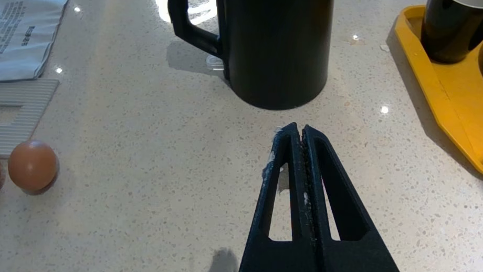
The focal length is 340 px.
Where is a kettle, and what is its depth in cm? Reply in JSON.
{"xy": [273, 31], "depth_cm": 33.1}
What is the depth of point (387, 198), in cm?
35.9
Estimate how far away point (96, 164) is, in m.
0.38
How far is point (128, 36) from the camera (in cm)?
50.0
